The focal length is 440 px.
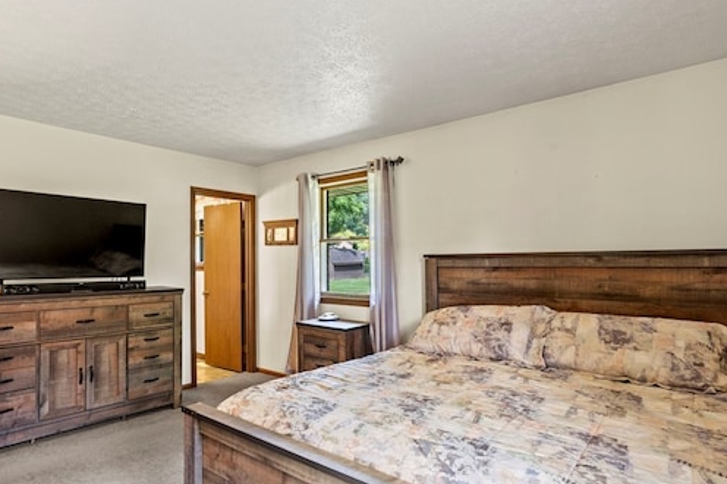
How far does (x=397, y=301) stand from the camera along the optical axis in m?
3.98

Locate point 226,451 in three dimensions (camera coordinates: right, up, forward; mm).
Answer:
(-577, -879, 1767)

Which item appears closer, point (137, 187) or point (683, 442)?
point (683, 442)

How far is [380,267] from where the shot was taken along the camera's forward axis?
13.1 feet

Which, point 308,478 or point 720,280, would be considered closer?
point 308,478

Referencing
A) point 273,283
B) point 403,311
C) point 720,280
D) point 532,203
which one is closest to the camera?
point 720,280

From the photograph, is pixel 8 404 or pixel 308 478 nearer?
pixel 308 478

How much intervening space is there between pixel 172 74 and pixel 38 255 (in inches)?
73.9

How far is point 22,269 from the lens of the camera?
10.6 feet

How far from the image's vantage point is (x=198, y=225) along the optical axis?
607 centimetres

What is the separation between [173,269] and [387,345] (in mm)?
2373

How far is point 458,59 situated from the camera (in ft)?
8.58

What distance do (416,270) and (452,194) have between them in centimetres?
73

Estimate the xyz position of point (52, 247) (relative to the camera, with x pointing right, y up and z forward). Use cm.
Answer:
(-248, -5, 339)

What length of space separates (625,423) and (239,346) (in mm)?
4427

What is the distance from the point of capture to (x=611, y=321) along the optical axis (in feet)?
8.61

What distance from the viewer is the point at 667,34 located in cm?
240

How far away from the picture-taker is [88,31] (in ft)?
7.21

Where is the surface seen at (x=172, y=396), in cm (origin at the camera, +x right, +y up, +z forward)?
(-174, -141, 383)

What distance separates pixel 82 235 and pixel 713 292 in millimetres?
4476

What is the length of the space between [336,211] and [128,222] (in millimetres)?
2027

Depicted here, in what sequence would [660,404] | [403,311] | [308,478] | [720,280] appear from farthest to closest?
[403,311], [720,280], [660,404], [308,478]

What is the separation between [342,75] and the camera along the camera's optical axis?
2791 mm
